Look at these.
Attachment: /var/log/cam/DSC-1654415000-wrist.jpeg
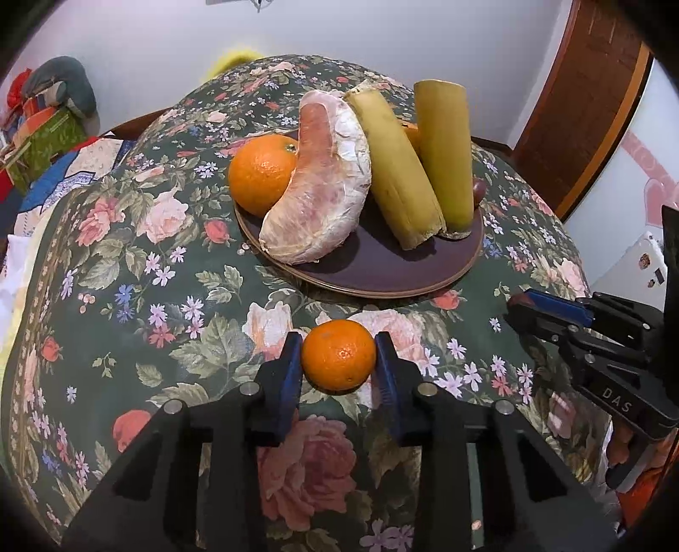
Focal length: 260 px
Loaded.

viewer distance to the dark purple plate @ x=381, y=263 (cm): 16.4
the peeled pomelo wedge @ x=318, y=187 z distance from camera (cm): 12.7
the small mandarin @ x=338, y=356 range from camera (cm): 10.0
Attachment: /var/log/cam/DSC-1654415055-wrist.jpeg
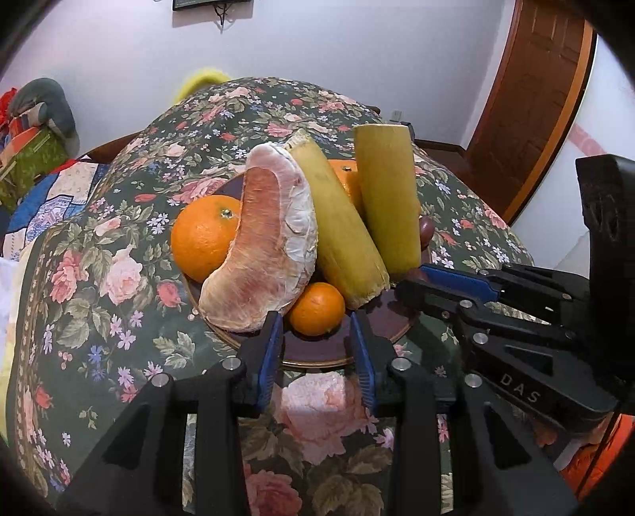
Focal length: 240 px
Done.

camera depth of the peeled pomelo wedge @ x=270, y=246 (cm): 11.4
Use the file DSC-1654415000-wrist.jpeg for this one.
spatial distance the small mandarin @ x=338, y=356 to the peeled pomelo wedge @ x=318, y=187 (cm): 8.1
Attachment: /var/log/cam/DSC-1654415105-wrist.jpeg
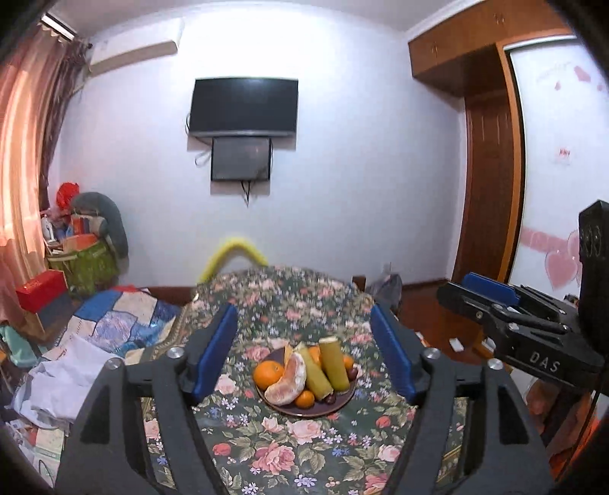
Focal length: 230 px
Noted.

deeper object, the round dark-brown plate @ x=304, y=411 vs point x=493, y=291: round dark-brown plate @ x=304, y=411
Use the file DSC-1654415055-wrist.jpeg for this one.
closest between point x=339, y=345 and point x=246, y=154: point x=339, y=345
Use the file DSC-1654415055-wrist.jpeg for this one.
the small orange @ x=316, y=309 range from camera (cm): 12.9
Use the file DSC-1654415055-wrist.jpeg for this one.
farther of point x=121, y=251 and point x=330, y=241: point x=121, y=251
